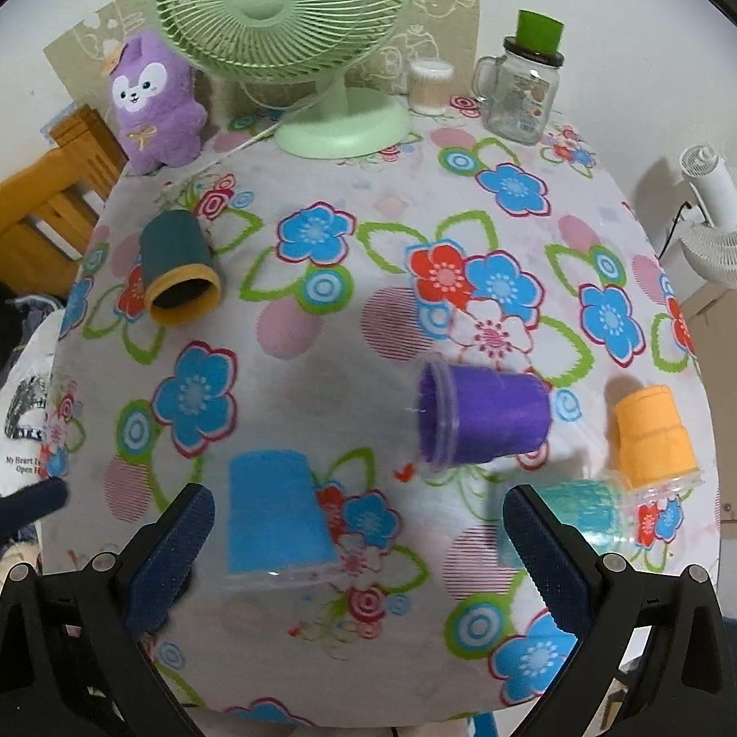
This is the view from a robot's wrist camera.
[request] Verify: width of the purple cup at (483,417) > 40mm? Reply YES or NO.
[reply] YES
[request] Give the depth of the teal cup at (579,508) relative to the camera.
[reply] 159mm
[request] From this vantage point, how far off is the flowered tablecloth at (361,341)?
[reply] 264mm
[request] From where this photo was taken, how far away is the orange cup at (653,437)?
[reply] 177mm
